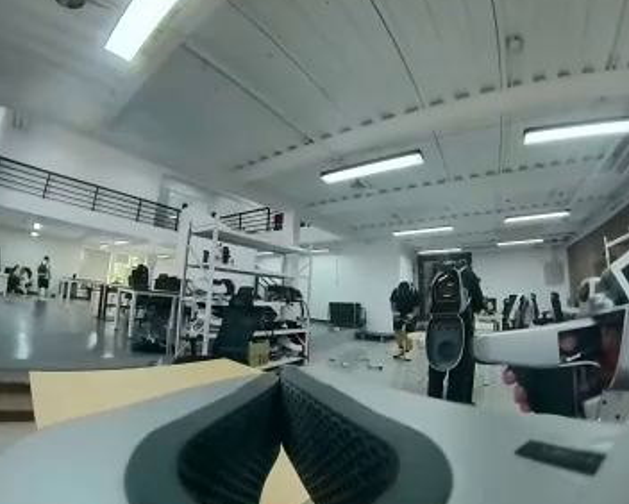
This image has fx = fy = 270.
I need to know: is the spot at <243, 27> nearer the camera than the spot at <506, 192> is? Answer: yes
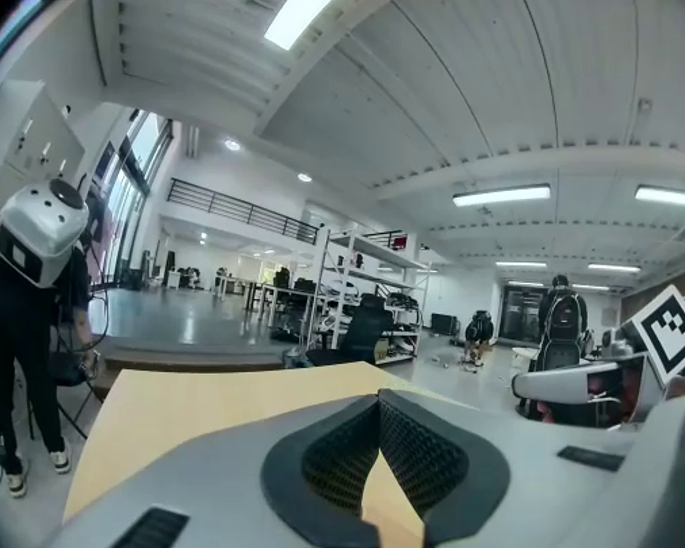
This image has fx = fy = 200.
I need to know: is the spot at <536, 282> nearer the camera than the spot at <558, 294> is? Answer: no
